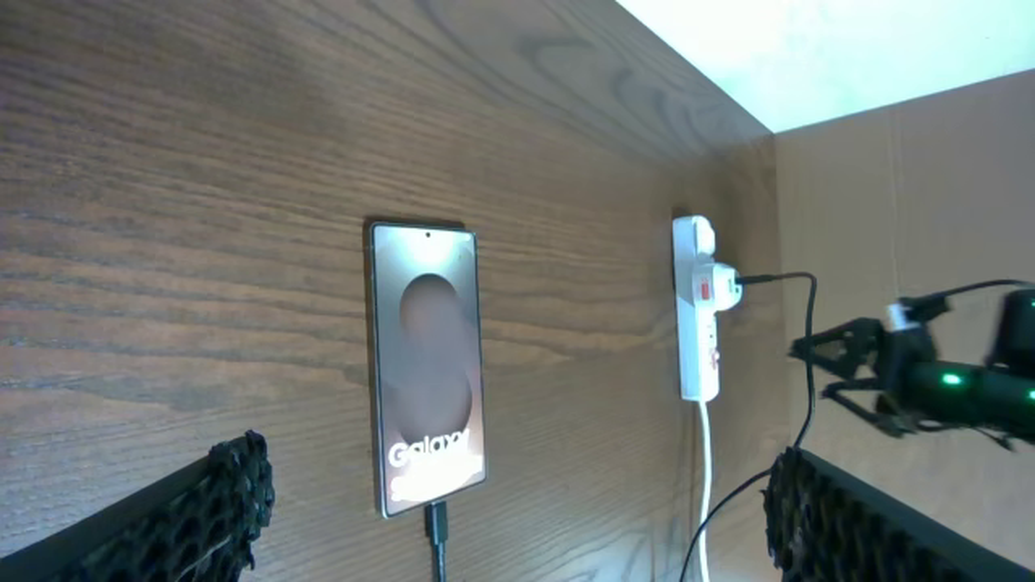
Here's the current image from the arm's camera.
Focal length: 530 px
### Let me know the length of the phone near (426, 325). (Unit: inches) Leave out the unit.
6.3

